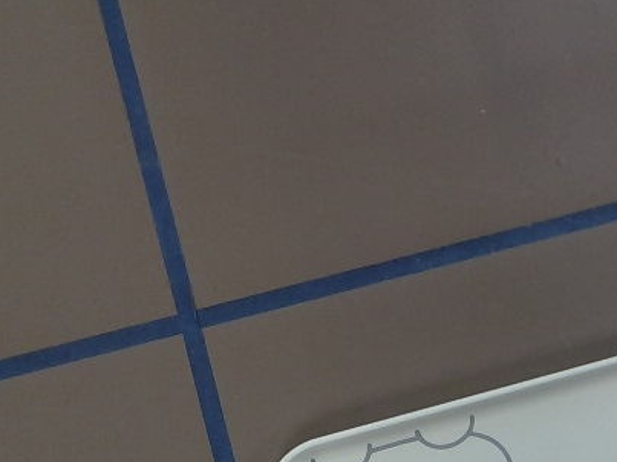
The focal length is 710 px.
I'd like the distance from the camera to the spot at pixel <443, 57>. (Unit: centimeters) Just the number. 37.6
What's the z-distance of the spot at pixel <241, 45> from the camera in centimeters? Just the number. 37.6
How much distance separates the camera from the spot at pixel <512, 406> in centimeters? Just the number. 35.5
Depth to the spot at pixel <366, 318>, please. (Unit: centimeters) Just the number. 36.2
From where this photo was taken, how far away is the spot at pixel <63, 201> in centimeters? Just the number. 36.8
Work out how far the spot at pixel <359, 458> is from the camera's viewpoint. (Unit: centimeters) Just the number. 35.2
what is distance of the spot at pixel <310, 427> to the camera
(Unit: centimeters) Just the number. 35.6
